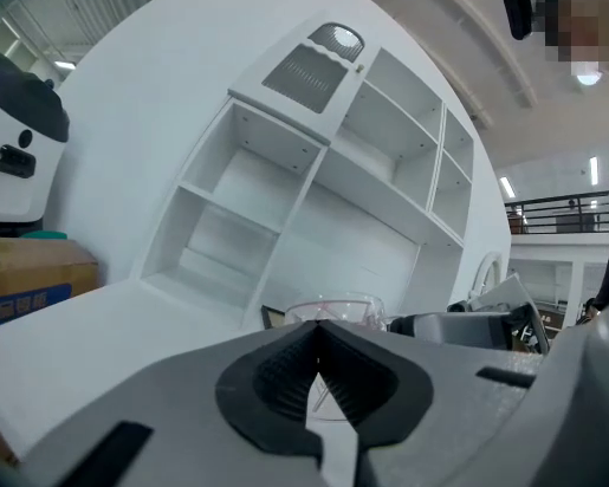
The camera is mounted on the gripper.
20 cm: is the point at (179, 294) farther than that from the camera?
Yes
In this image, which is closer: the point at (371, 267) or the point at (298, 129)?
point at (298, 129)
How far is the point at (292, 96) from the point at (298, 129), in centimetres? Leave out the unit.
10.1
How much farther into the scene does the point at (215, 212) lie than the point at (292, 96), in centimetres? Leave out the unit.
20.5
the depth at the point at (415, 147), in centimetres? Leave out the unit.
62.4
